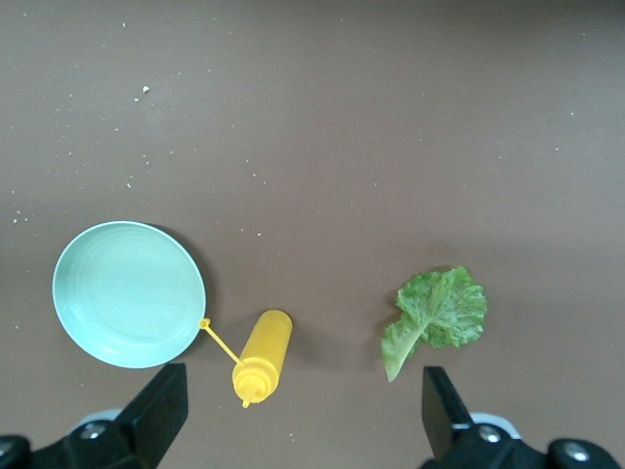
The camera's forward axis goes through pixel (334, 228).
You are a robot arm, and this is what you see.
vector from the fingertips to the bottle, camera axes (x right, y down, z forward), in mm?
Answer: [-66, 81, 231]
Please report the offset of the lettuce leaf from the fingertips as a signed x, y, z triple in mm along the camera axes x right, y down, z forward.
Answer: [149, 38, 357]
